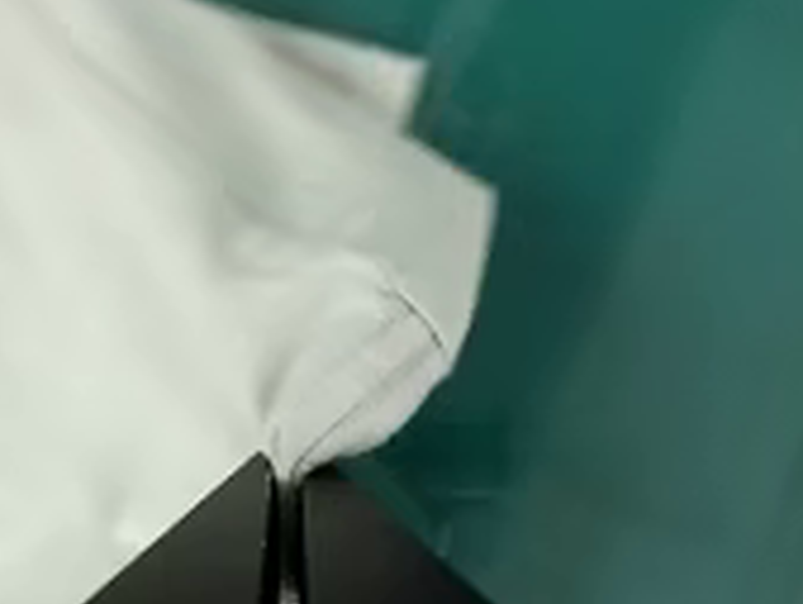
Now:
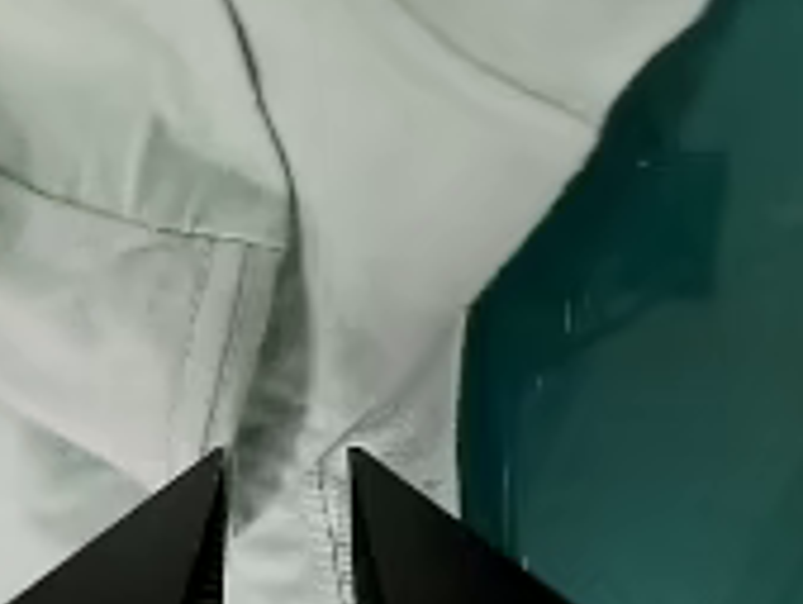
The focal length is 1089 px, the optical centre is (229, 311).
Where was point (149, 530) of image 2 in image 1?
on the gripper
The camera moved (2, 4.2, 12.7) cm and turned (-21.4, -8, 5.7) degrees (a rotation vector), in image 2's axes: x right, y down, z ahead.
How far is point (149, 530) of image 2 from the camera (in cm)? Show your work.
In image 1: it moves with the camera, so can't triangulate
Depth ≈ 13.4 cm
